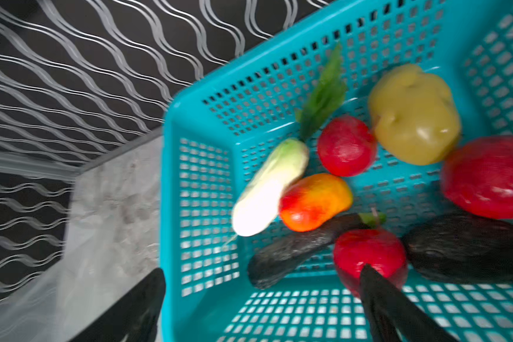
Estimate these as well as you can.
From the fingertips, how would one move along the gripper's axes to arrive at the basket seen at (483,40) in meters? Reply in plain English. It needs 0.198 meters right, 0.101 meters up and 0.141 meters forward.
Can you see if the red round food seen at (363,247) is left of the fingertips? (yes/no) No.
what's the side-to-side gap from the fingers to the red fruit seen at (347,144)
(Unit: meters) Reply in plain English. Close to 0.083 meters right.
Teleop check — nudging the hand 0.023 meters forward, would it still be short of the red round food seen at (363,247)? (yes/no) Yes.
Tool tip moves 0.09 meters along its heading. Still short of the red fruit seen at (347,144) afterwards? (yes/no) Yes.
How much higher or lower than the tool line is the red fruit seen at (347,144), as seen by the wrist camera in meters? Reply in plain English. Should be 0.019 meters up.
